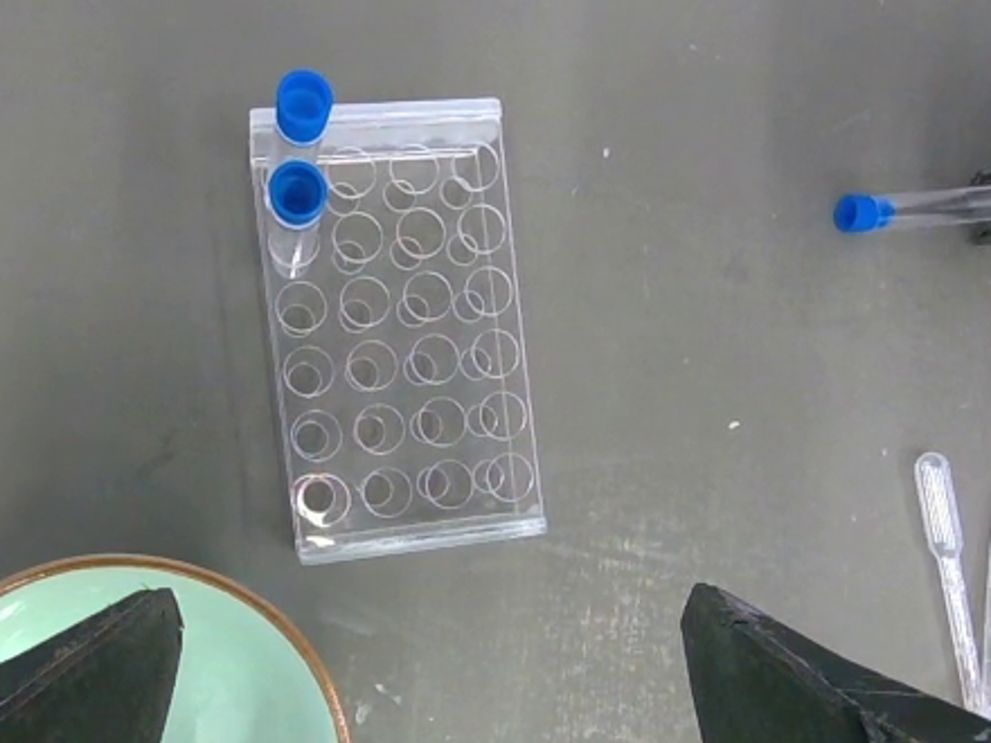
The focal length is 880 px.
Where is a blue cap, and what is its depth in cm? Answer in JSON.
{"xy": [302, 97], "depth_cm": 20.4}
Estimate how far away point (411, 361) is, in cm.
29.5
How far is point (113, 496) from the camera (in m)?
0.279
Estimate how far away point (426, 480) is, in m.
0.296
